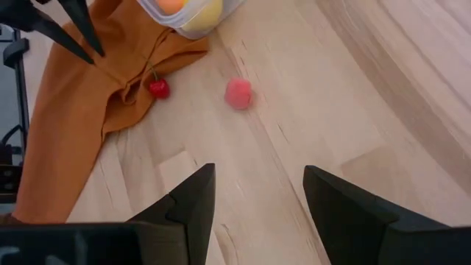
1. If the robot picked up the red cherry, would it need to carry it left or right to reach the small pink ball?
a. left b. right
b. right
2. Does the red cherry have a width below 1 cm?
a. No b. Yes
a. No
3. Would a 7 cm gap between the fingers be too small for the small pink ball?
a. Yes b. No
b. No
